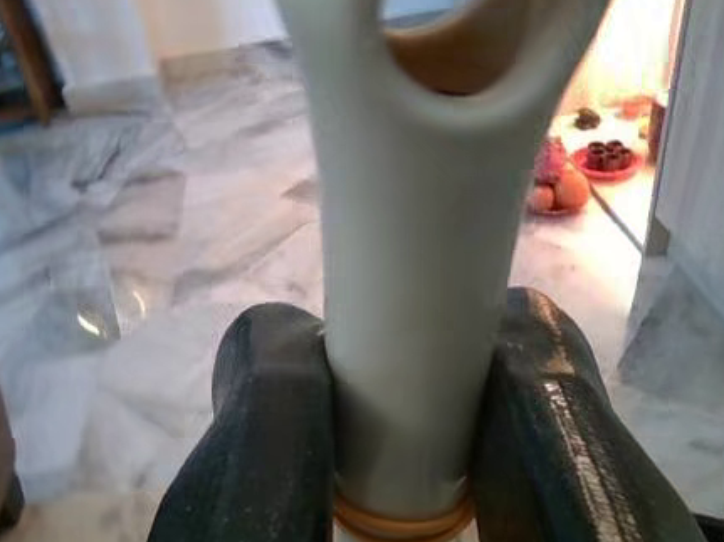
Distance of point 86,443 from the lens?
roughly 1.112 m

What's the camera depth reading for point 103,515?
roughly 0.990 m

Pick the nearer of point 126,541 and point 351,286.
point 351,286

How far is it from point 4,420 over to point 103,515?
roughly 0.200 m

Would point 4,420 be more than 0.51 m from the camera in this shot?
yes

If you measured straight from point 126,541 to point 86,443 with a ruler, what would you get?
roughly 0.225 m

